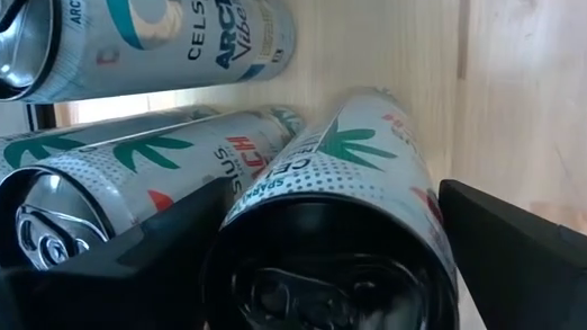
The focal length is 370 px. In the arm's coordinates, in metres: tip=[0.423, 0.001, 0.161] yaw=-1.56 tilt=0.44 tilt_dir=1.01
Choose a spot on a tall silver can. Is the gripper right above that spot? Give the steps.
Tall silver can: at (79, 196)
Going straight down, the gripper lands at: (337, 194)
Gap right in the image: about -0.065 m
Gap up in the image: about 0.002 m
Image right, in the arm's axes = (cos(yaw), sin(yaw)) = (cos(-1.56), sin(-1.56)) = (0.011, -1.000)
Image up, in the arm's axes = (-sin(yaw), cos(yaw)) = (1.000, 0.011)
Move = gap right * image right + gap up * image up = -0.065 * (0.011, -1.000) + 0.002 * (1.000, 0.011) = (0.001, 0.065) m
Target = tip + move = (0.423, 0.001) + (0.001, 0.065) = (0.424, 0.066) m
Length of the move = sqrt(0.001^2 + 0.065^2) = 0.065 m
Lined up (within 0.02 m)? 0.065 >= 0.02, so no
